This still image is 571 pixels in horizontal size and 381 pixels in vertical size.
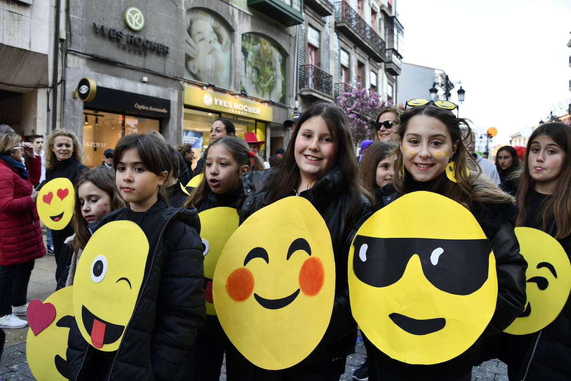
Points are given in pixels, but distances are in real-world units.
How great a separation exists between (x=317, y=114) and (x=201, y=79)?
11.2m

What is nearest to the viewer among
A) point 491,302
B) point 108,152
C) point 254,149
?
point 491,302

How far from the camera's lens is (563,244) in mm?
1846

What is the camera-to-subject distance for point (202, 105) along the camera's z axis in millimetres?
12094

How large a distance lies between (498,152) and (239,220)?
5868 mm

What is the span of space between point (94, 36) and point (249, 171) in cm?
865

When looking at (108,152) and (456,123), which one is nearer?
(456,123)

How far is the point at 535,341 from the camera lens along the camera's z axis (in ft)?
5.61

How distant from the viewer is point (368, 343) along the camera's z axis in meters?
1.66

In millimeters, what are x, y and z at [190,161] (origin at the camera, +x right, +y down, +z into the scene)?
(-1695, -523, 7004)

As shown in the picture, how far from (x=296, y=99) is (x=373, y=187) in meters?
13.5

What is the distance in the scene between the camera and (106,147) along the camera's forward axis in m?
9.91

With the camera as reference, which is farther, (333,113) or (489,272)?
(333,113)

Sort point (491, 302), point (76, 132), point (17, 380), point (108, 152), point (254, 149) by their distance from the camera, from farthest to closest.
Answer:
1. point (76, 132)
2. point (108, 152)
3. point (254, 149)
4. point (17, 380)
5. point (491, 302)

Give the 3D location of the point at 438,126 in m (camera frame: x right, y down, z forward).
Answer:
(0.63, -0.27, 1.62)

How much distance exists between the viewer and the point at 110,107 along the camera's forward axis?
953 cm

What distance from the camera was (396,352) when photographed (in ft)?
4.80

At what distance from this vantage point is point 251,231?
1805 millimetres

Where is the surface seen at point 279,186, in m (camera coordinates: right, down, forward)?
(-0.03, -0.02, 1.99)

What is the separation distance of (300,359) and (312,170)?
83cm

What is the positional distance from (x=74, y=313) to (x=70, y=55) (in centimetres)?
850

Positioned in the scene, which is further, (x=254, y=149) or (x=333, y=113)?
(x=254, y=149)

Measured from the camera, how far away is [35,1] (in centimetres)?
812
